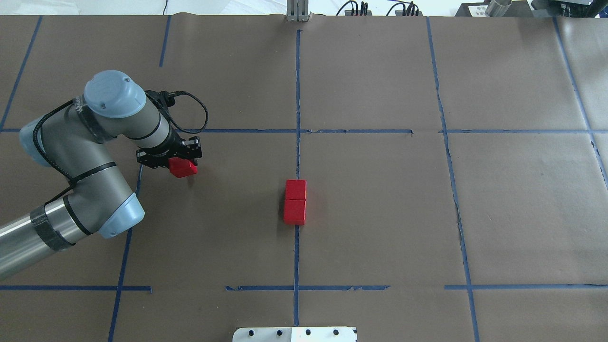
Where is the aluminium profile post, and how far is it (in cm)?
(297, 10), 99.2 cm
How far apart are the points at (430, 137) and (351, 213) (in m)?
0.31
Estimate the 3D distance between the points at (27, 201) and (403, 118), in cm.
98.9
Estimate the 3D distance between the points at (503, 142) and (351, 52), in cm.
49.1
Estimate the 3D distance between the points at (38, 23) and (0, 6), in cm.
32.6
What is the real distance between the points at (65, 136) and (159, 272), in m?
0.38
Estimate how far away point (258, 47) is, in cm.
99.2
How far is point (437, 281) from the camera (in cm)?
76.4
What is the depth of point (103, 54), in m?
0.98
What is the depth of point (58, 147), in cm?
51.2
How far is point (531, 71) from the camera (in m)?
0.98
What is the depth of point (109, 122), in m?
0.53
